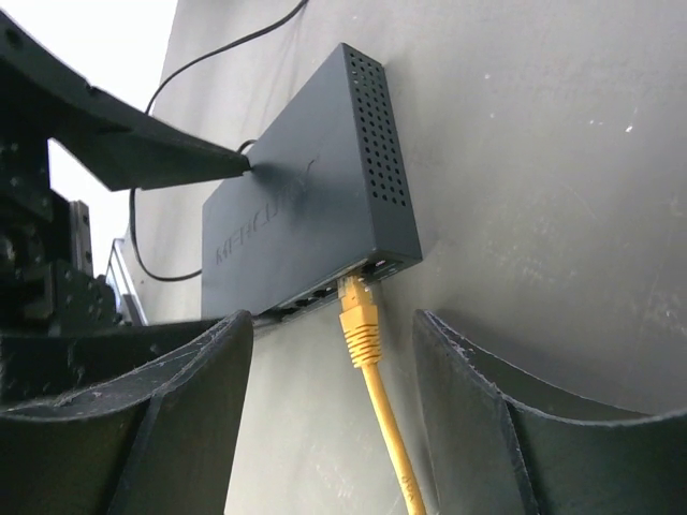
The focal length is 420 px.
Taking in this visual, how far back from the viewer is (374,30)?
20.6 cm

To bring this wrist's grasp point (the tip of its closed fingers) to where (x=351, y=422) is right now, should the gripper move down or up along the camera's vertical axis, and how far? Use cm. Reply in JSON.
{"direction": "down", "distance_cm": 4.8}

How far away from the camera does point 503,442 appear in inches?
2.72

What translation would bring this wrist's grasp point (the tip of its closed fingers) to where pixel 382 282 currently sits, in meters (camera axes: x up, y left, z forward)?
(0.011, -0.020, 0.025)

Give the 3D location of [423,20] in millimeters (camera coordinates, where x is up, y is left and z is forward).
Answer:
(102, -34, 178)

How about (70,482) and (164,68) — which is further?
(164,68)

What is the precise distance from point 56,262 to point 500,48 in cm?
18.6

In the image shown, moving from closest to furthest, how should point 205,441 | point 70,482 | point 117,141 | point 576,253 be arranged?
point 70,482
point 205,441
point 576,253
point 117,141

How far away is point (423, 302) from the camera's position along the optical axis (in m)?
0.156

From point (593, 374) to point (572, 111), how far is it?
74 mm

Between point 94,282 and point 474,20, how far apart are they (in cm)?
19.6

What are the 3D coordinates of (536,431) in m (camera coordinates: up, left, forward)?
(-0.024, -0.027, 0.058)

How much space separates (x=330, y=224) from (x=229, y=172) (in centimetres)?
9.2

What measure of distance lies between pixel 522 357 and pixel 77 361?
13.8 cm

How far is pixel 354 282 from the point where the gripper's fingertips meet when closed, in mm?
22

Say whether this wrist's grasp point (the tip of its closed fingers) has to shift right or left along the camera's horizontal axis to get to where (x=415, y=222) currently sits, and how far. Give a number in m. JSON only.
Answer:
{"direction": "right", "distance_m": 0.032}

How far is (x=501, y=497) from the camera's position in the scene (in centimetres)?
7.0

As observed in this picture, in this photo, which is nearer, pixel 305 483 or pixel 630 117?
pixel 630 117

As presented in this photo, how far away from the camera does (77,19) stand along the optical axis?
0.589m

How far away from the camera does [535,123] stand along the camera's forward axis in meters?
0.130

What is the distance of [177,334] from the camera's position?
0.166m

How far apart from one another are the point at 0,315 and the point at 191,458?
11.9cm

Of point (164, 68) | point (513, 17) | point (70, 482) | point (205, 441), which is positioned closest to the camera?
point (70, 482)

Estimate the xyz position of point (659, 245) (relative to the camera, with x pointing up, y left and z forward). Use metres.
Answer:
(0.004, -0.076, 0.099)

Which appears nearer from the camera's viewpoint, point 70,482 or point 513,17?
point 70,482

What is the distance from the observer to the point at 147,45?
0.640 m

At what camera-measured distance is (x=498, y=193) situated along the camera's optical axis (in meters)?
0.137
